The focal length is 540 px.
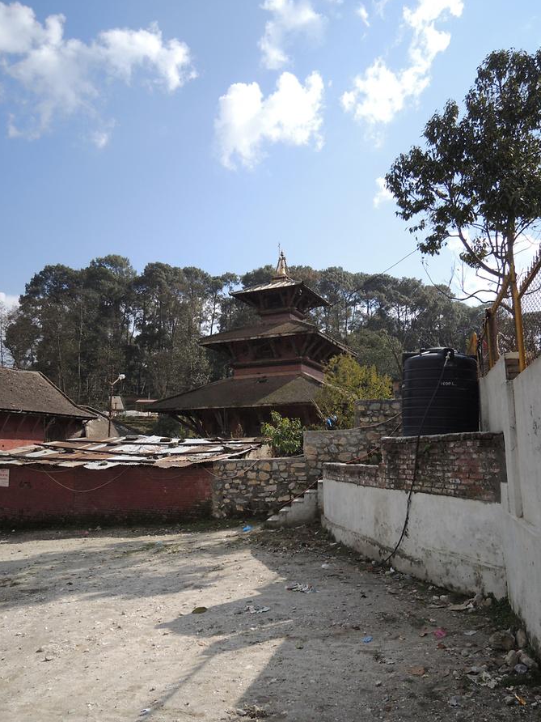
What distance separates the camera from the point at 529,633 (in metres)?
4.29

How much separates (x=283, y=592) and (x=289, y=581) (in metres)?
0.59

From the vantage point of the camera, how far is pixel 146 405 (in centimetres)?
2856

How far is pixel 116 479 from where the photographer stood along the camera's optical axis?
45.5ft

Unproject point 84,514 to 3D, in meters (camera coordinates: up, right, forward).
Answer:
(-3.94, -4.78, 14.00)

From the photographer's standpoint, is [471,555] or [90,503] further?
[90,503]

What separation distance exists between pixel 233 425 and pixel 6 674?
65.9 ft

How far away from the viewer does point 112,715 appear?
154 inches

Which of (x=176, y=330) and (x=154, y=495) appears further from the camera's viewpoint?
(x=176, y=330)

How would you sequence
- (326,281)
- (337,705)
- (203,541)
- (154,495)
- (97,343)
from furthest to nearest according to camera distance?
1. (326,281)
2. (97,343)
3. (154,495)
4. (203,541)
5. (337,705)

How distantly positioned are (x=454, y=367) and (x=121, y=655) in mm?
5633

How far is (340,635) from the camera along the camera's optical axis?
5.34 meters

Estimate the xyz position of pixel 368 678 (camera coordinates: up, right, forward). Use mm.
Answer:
(-2495, 769, 4281)

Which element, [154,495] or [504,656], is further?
[154,495]

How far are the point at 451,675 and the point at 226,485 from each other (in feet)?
30.7

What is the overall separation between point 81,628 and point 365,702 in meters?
3.63

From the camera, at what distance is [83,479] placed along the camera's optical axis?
14101 millimetres

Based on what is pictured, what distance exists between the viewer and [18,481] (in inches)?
567

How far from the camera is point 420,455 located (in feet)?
23.3

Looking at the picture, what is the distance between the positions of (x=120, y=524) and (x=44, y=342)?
1726 inches

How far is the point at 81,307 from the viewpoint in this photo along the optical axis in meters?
59.5

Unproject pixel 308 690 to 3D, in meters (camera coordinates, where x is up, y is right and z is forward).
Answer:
(-2.51, 0.29, 4.14)

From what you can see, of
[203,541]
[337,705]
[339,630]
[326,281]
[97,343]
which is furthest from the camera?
[326,281]
